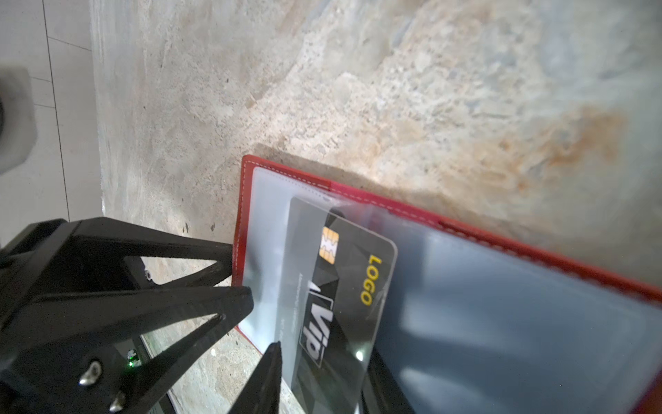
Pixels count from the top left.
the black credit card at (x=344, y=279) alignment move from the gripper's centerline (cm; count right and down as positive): [1.0, -3.3]
